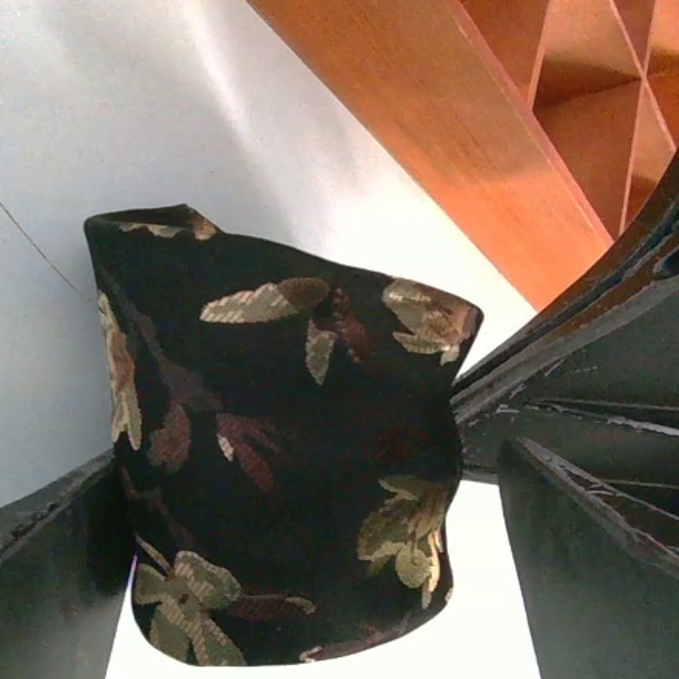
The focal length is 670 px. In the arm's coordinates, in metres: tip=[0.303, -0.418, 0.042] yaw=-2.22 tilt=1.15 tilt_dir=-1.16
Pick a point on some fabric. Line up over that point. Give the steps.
Fabric: pixel (286, 354)
Where the gripper would land: (314, 450)
Offset right in the image ≈ -0.029 m
Offset up in the image ≈ 0.020 m
Image right, in the arm's axes = (cos(yaw), sin(yaw)) = (cos(-2.22), sin(-2.22)) = (-0.605, -0.797)
Image up, in the arm's axes = (-sin(yaw), cos(yaw)) = (0.797, -0.605)
Move = offset right × image right + offset up × image up = -0.029 × (-0.605, -0.797) + 0.020 × (0.797, -0.605) = (0.033, 0.011) m
New position = tip + move = (0.303, -0.418) + (0.033, 0.011) = (0.336, -0.407) m
Length of the move = √(0.033² + 0.011²) = 0.035 m
Lined up before moving (within 0.02 m)? 0.035 ≥ 0.02, so no
